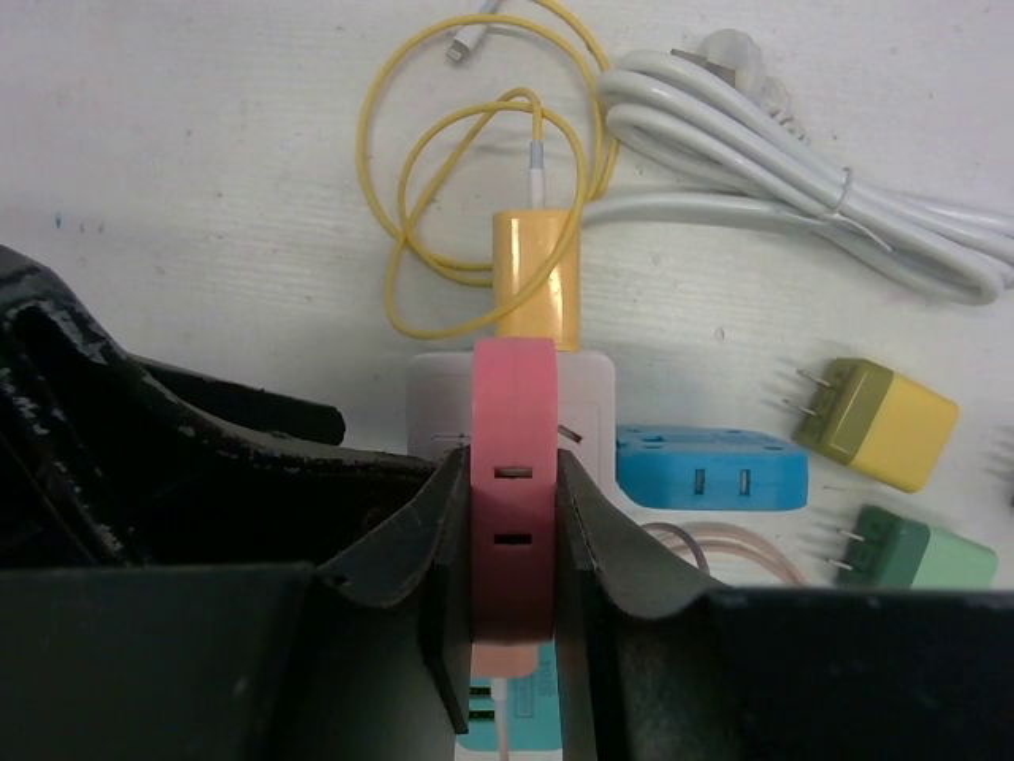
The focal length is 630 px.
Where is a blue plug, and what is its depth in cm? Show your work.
Position in the image: (670, 466)
Edge pixels: (617, 468), (807, 468)
Apparent size = 807 - 617 = 190 px
True size ≈ 5.4 cm
Distance from the camera = focal length * true size / apparent size = 630 * 5.4 / 190 = 17.9 cm
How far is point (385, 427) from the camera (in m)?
0.265
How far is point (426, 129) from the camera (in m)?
0.256
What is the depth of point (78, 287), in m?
0.262
